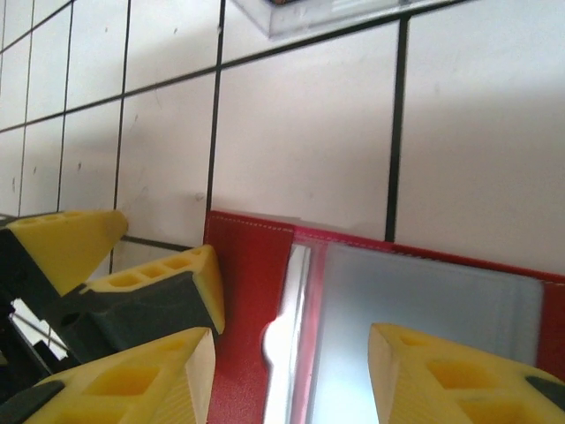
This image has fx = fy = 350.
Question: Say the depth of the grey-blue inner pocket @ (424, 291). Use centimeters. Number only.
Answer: 11.8

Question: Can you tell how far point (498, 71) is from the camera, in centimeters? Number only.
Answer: 10.9

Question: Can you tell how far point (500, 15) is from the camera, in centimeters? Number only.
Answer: 10.9

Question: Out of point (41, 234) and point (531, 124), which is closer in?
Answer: point (531, 124)

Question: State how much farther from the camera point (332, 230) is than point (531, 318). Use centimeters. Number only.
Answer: 4.3

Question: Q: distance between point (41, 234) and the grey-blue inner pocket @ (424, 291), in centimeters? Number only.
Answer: 20.3

